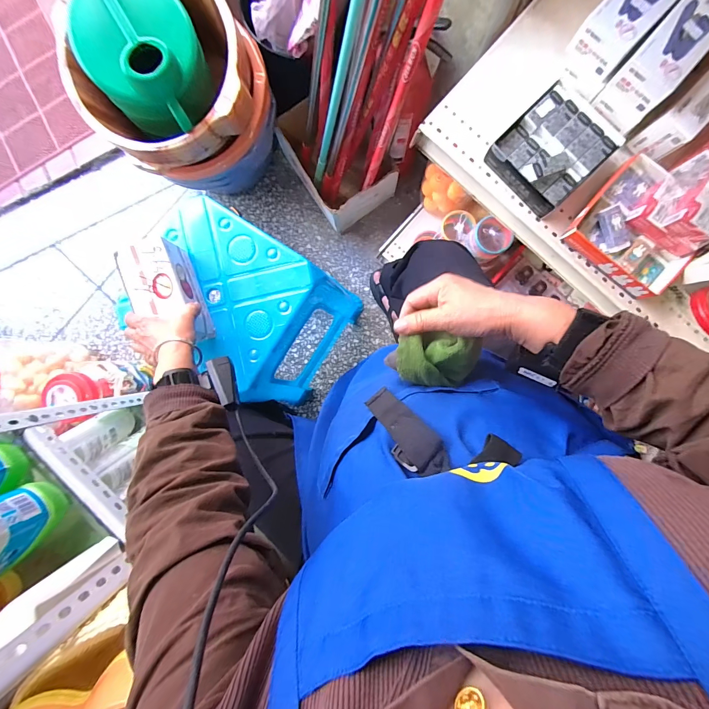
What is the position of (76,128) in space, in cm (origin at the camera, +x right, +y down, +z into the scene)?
(-94.4, -76.6, 114.4)

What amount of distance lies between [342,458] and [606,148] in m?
0.49

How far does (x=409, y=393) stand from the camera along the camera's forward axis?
1.233ft

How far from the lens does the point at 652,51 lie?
1.230 feet

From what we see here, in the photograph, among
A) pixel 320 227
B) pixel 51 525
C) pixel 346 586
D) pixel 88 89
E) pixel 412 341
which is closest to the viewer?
pixel 346 586

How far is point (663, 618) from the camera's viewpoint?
0.13m

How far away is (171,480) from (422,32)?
2.274 ft

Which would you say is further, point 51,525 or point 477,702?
point 51,525

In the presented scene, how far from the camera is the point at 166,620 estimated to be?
22.2 centimetres

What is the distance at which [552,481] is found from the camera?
18.6 centimetres

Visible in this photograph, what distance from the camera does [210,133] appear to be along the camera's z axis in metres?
0.72

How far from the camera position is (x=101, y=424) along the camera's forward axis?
0.69m

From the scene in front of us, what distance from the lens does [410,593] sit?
0.522 feet

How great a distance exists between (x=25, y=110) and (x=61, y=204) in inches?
13.75

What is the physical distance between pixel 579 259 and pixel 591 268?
0.02m

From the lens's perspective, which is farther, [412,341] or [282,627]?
[412,341]

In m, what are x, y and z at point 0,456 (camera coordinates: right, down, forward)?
(-0.487, 0.141, 0.464)

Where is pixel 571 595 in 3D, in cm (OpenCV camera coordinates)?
(8.9, 9.9, 13.8)

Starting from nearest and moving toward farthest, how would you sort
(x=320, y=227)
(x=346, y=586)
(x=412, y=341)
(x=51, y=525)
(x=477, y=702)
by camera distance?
1. (x=477, y=702)
2. (x=346, y=586)
3. (x=412, y=341)
4. (x=51, y=525)
5. (x=320, y=227)

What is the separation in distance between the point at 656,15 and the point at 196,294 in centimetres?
68.5

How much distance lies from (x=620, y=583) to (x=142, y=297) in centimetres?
59.6

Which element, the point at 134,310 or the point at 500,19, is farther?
the point at 500,19

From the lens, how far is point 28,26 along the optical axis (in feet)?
3.62
